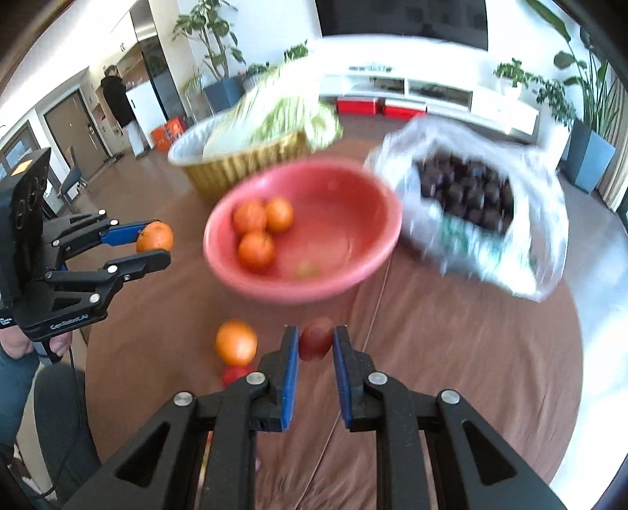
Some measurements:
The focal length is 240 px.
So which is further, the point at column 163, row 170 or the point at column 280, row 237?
point at column 163, row 170

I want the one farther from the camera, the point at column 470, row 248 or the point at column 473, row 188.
point at column 473, row 188

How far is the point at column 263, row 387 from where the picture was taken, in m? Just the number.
0.07

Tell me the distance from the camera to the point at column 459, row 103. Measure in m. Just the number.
1.23

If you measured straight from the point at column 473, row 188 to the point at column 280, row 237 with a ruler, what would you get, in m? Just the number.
0.25

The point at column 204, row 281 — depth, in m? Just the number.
0.26

